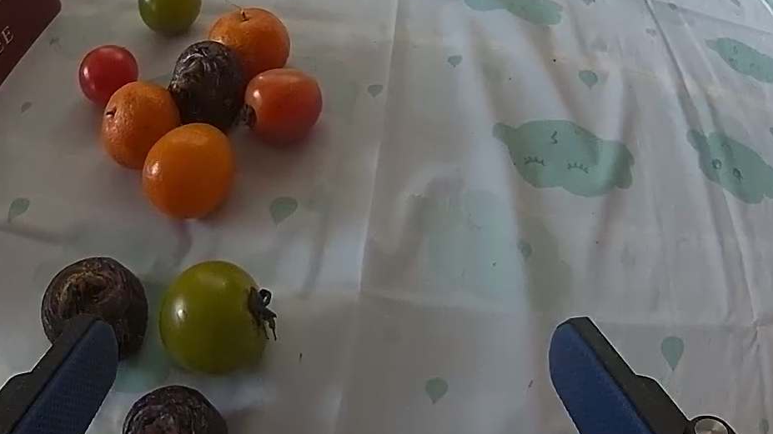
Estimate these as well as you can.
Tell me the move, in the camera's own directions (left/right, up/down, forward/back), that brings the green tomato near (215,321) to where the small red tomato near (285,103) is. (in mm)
right: 16, then up: 72, then forward: 64
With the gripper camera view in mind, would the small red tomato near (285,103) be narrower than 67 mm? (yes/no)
Yes
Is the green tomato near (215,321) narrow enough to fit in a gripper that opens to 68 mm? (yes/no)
Yes
